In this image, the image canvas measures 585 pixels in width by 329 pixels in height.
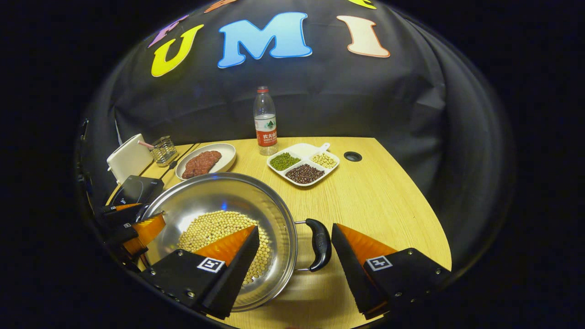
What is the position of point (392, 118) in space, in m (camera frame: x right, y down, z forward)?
(0.390, -0.220, 0.449)

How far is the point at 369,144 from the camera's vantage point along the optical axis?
1.559ft

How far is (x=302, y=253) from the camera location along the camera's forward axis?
0.189 m

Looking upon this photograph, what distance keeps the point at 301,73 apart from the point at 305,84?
0.051m

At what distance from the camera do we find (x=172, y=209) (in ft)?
0.668

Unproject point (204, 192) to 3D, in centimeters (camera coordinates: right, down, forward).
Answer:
(-17.3, 5.4, 24.3)

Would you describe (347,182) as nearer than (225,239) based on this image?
No

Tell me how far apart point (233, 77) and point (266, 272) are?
624 millimetres

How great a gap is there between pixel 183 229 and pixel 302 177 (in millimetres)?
287

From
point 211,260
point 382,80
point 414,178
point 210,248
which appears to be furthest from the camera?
point 414,178

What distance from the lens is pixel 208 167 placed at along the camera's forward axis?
1.240 ft

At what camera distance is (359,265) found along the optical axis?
2.74 inches

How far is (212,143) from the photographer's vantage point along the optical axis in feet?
1.852

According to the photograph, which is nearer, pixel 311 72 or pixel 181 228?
pixel 181 228

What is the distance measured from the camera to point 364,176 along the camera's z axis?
13.06 inches

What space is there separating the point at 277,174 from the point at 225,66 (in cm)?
49.6

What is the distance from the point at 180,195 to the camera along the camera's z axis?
0.219 metres

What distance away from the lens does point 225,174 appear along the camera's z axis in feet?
0.789

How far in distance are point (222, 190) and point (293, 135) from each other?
0.378m

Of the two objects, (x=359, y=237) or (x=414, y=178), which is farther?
(x=414, y=178)

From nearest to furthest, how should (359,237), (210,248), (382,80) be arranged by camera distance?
(210,248) < (359,237) < (382,80)

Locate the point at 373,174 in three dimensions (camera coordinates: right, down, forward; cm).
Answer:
(20.6, 2.0, 33.6)

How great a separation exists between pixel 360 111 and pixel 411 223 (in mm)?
445
